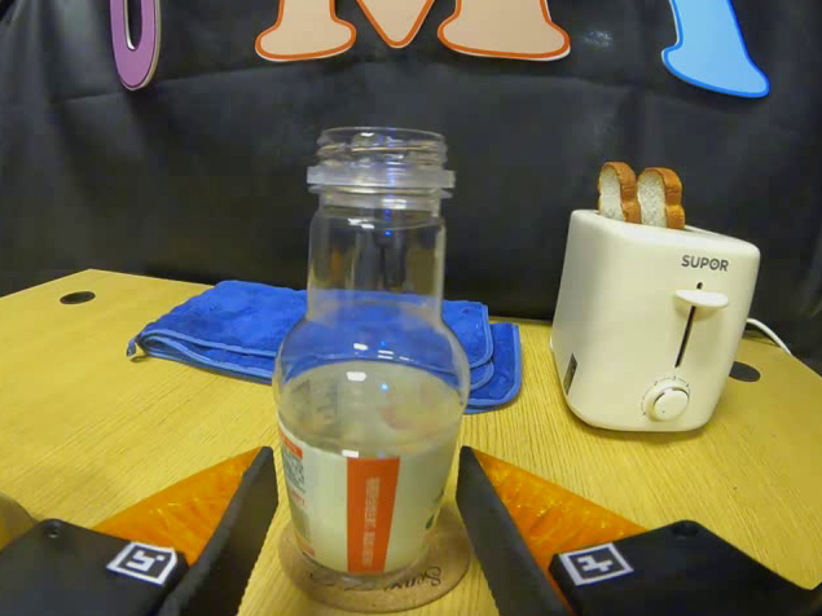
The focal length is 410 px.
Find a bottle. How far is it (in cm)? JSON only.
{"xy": [372, 361], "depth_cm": 9.9}
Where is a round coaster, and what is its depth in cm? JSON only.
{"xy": [407, 590], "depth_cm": 12.4}
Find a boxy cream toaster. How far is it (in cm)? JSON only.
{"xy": [654, 280], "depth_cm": 20.6}
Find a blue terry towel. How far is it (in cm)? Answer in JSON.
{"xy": [223, 331], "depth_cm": 36.8}
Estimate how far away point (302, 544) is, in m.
0.127
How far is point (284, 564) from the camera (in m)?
0.138
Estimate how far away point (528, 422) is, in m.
0.268
